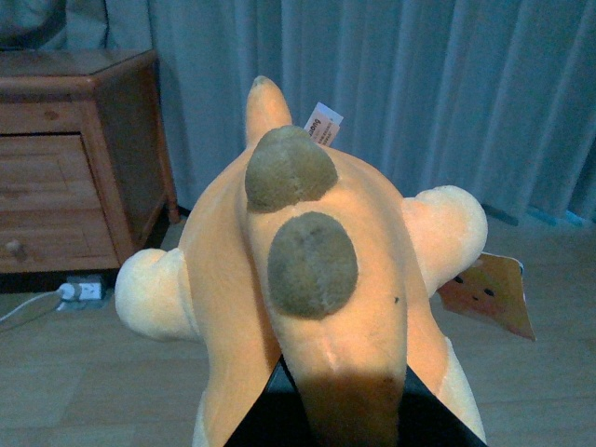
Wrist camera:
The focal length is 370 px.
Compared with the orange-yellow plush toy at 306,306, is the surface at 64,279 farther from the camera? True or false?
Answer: True
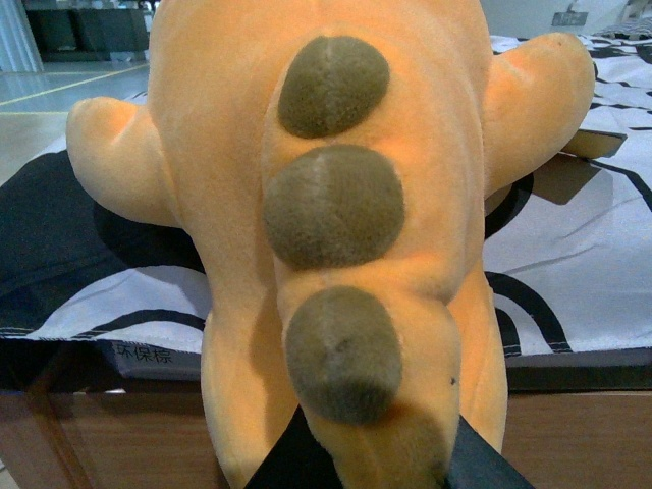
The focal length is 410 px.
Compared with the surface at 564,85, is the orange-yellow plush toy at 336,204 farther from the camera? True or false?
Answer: False
